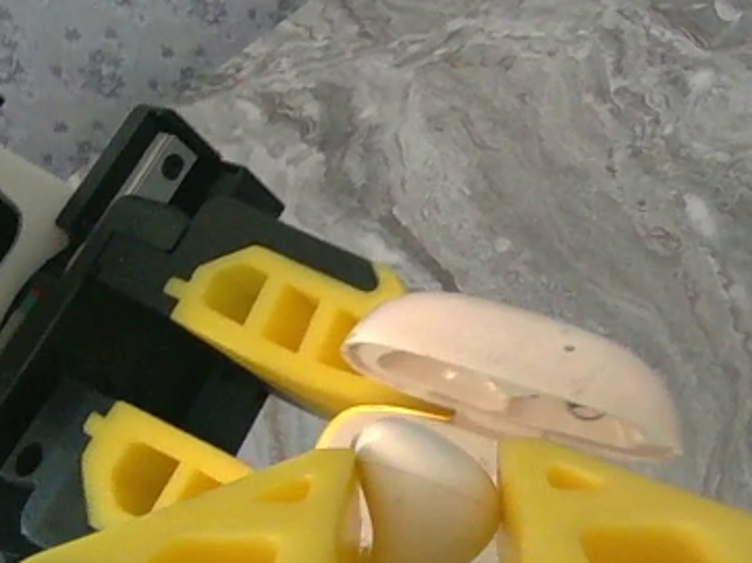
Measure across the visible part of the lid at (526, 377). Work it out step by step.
Physical span: about 5.0 cm
Edge pixels: (355, 330), (675, 418)
Span in the image = sqrt((675 - 355)^2 + (418 - 330)^2) = 332 px
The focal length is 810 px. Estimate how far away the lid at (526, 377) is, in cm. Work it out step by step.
Distance from the camera = focal length * physical span / span in the image = 810 * 5.0 / 332 = 12.2 cm
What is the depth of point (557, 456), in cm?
8.5
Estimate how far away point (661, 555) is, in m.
0.072
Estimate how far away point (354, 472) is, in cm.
8.4
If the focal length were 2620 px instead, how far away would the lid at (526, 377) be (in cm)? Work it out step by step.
Distance from the camera = focal length * physical span / span in the image = 2620 * 5.0 / 332 = 39.5 cm
